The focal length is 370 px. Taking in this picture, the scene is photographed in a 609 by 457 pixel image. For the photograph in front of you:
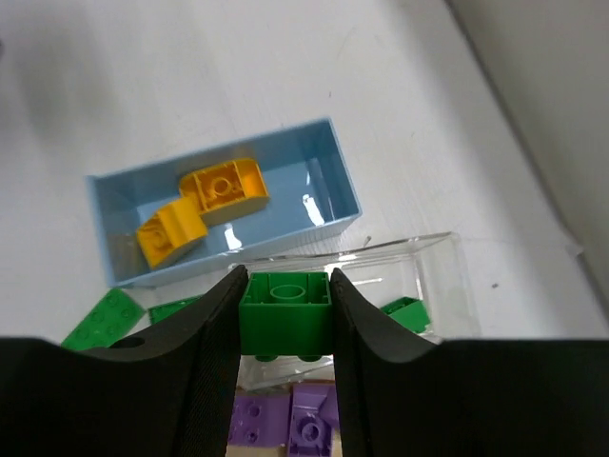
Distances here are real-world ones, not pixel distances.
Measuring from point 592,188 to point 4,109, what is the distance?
0.499 m

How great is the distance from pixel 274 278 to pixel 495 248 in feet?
0.843

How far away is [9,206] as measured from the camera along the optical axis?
0.991 feet

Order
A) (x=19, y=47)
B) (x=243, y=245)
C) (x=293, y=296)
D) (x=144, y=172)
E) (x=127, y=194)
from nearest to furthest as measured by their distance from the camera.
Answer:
(x=293, y=296), (x=144, y=172), (x=127, y=194), (x=243, y=245), (x=19, y=47)

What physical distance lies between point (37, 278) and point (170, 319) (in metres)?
0.271

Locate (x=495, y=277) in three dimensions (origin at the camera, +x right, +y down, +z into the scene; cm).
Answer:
(16.5, 3.8, 32.1)

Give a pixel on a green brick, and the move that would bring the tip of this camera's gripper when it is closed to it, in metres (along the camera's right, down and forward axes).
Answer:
(285, 319), offset (0.000, 0.010, -0.031)

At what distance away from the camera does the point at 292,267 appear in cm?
31.0

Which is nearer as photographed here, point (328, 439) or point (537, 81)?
point (328, 439)

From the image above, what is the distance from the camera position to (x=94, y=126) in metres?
0.320

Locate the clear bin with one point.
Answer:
[442, 286]

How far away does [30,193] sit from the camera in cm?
30.5

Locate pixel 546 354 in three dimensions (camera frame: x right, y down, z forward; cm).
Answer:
(2.2, 1.1, 3.3)

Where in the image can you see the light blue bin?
(338,176)

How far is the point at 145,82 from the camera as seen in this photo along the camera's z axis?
1.085 ft

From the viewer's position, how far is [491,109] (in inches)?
13.77

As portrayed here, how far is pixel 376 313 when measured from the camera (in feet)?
0.316

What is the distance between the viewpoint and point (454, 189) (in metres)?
0.333

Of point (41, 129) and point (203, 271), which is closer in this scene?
point (203, 271)

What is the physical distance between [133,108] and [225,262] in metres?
0.170
